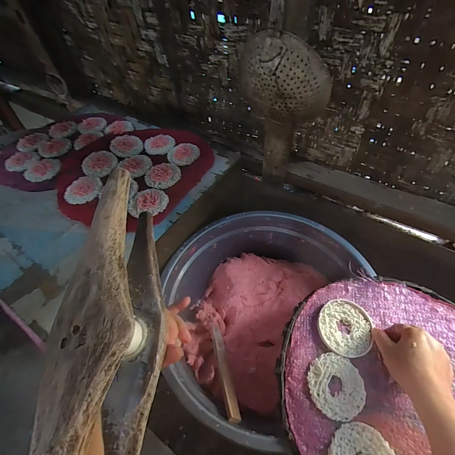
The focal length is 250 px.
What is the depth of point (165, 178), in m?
0.574
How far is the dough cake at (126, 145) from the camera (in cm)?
65.3
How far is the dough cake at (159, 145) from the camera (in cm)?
65.5
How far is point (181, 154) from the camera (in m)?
0.621
